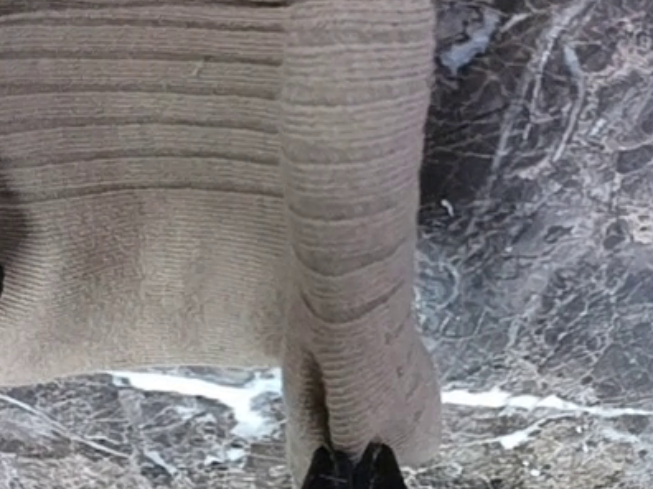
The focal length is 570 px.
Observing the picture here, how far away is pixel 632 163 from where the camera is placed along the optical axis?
0.119 m

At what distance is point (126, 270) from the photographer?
0.112 m

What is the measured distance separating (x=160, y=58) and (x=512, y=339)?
10.5 cm

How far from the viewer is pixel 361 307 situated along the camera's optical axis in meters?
0.089

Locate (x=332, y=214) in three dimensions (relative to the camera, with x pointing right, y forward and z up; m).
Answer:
(0.001, 0.090, 0.005)

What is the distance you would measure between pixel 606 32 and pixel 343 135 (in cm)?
6.8

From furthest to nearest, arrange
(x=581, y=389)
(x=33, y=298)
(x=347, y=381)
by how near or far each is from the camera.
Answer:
(x=581, y=389), (x=33, y=298), (x=347, y=381)

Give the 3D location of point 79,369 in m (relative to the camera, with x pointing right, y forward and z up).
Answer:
(-0.057, 0.119, -0.029)

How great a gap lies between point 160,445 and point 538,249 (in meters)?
0.111

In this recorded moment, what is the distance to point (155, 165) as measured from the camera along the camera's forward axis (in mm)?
106

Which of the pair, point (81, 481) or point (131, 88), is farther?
point (81, 481)

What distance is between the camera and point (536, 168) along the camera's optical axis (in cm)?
11.8

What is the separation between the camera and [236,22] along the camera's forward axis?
0.096m

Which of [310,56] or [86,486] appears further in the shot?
[86,486]

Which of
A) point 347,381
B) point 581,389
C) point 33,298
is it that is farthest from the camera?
point 581,389

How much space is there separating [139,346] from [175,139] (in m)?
0.047

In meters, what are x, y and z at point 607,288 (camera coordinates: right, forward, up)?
(0.072, 0.132, -0.012)

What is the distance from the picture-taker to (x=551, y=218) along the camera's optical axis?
12.3 centimetres

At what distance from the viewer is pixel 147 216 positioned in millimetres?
109

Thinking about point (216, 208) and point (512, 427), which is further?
point (512, 427)

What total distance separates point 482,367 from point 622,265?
4.5 cm

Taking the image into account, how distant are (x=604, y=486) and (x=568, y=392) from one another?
0.171ft

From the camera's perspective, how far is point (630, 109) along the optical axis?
113mm
